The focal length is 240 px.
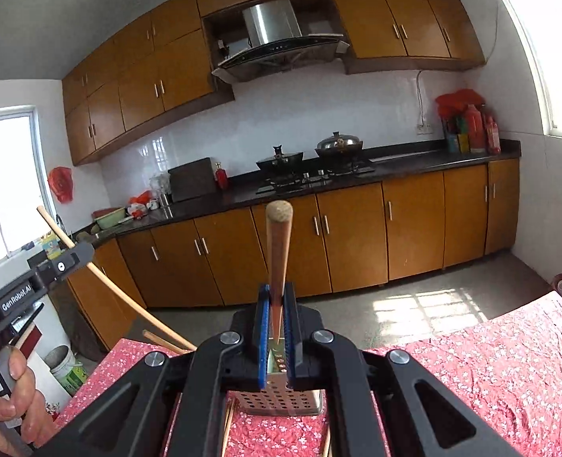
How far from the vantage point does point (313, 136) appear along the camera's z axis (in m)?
1.736

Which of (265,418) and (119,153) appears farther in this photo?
(119,153)

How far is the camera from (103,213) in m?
1.842

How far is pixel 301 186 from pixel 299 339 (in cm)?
132.7

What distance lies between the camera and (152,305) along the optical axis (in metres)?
1.792

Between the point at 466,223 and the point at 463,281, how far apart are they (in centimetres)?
38.4

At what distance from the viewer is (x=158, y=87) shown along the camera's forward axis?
4.459 ft

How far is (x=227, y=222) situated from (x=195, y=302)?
0.717 m

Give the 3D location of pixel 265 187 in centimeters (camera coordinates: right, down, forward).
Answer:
(-9.7, -26.3, 156.1)

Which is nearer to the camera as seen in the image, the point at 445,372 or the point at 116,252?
the point at 445,372

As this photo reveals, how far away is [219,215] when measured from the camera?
1422mm

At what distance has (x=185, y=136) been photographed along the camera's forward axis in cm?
184.1

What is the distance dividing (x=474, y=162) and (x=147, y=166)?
2568 mm

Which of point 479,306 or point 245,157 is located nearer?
point 479,306

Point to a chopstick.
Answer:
(279,248)

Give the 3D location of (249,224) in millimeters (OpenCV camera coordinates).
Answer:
(-182, -26, 1422)

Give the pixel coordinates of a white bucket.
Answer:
[67,367]

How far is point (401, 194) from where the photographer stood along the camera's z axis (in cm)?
126.1

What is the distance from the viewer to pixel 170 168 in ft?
6.386
